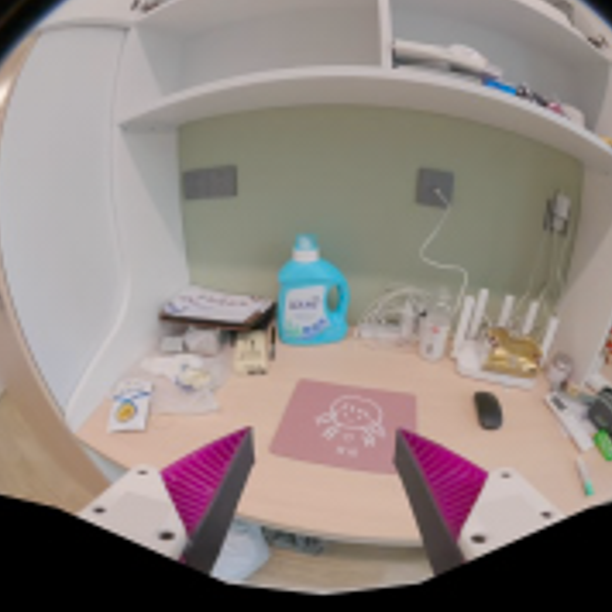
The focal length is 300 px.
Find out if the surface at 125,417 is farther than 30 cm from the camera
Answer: Yes.
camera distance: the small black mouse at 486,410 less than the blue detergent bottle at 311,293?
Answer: Yes.
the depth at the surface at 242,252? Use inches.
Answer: 33.4 in.
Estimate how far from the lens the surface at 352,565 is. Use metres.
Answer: 0.797 m.
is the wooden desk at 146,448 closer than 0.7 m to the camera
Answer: Yes.
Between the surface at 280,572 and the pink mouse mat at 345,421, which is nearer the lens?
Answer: The pink mouse mat at 345,421.
